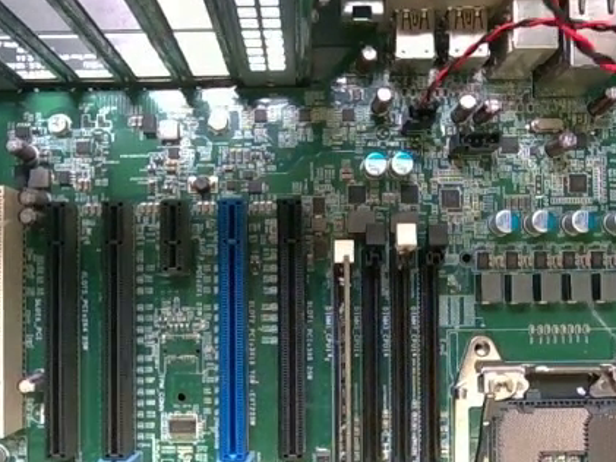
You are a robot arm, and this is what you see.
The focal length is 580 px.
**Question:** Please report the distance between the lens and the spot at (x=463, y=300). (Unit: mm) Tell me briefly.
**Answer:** Depth: 205 millimeters.

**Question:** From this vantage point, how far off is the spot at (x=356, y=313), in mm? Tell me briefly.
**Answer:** Estimated at 203 millimeters.

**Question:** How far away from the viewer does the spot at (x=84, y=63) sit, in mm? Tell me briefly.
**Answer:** Roughly 196 millimeters.

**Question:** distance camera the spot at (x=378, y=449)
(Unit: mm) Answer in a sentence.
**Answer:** It's 198 millimeters away.

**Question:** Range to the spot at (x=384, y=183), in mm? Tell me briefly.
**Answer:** Depth: 210 millimeters.

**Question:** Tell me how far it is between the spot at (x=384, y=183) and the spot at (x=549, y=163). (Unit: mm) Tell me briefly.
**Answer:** Best guess: 60 millimeters.

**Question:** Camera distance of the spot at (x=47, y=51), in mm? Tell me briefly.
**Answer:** Roughly 186 millimeters.

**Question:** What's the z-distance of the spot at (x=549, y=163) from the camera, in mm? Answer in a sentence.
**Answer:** The depth is 211 millimeters.

